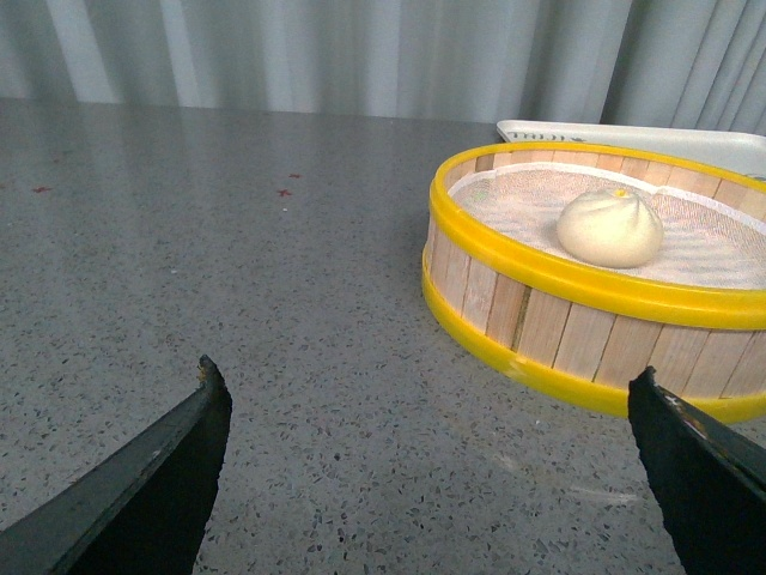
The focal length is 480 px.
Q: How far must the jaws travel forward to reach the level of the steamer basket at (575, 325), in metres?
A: 0.090 metres.
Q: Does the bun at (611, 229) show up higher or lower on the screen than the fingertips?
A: Higher.
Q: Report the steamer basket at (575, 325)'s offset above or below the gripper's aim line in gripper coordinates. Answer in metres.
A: Down by 0.042 metres.
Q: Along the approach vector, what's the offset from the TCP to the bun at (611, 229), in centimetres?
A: 16.8 centimetres.
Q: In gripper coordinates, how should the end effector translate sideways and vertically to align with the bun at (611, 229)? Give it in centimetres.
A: Right by 11.8 centimetres / down by 3.1 centimetres.
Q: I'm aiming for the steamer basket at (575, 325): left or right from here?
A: Right.
